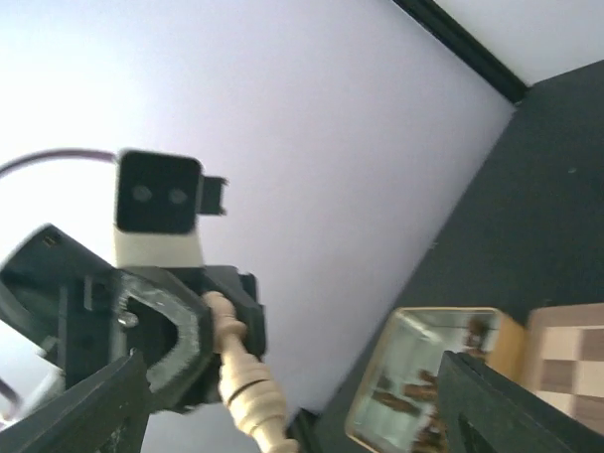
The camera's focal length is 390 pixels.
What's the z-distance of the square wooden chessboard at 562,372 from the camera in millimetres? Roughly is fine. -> 332 millimetres
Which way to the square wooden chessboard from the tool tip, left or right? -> Right
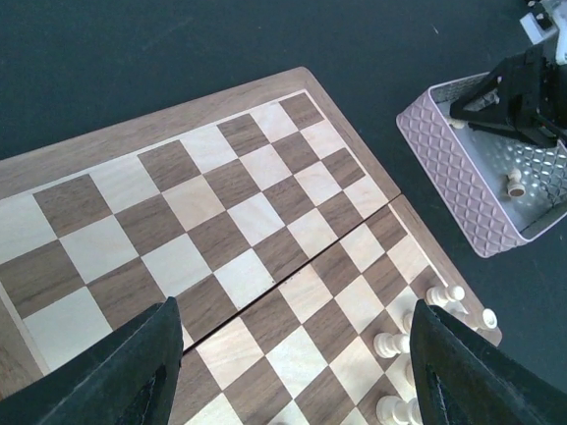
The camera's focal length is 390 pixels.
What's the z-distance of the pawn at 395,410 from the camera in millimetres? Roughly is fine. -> 229 millimetres
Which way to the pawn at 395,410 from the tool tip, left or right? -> Right
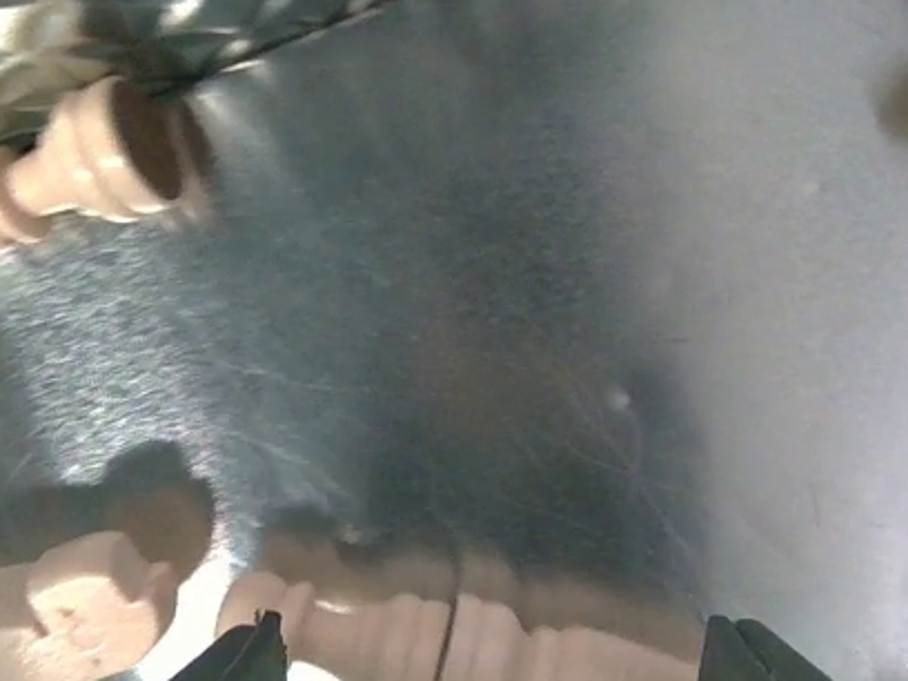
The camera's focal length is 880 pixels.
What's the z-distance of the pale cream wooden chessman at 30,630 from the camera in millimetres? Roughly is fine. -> 98 millimetres
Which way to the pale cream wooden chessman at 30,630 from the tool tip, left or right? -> Left
